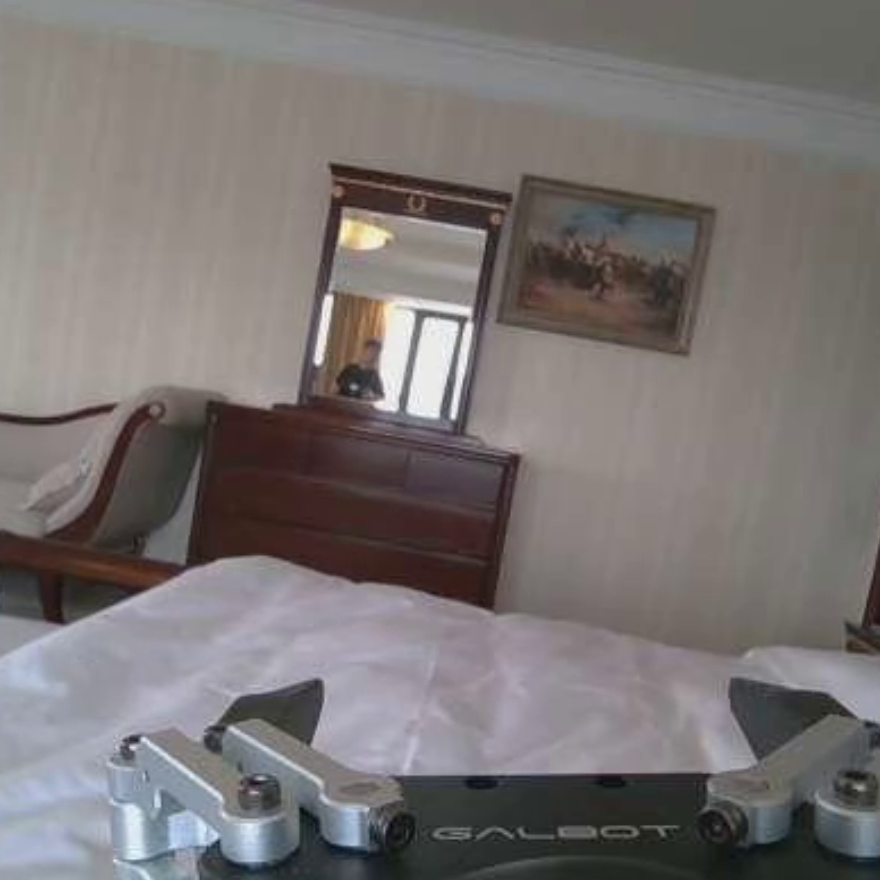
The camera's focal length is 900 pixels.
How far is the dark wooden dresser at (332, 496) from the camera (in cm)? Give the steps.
Physical span ≈ 110.1 cm
Opposite edges: (203, 477), (503, 523)
Span in the image = √((503 − 203)² + (523 − 477)²) = 304 px
Depth = focal length × physical span ÷ span in the image = 900 × 110.1 ÷ 304 = 326.0 cm
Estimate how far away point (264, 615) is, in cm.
139.7
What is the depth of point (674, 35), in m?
3.200
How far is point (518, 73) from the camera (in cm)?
353.6
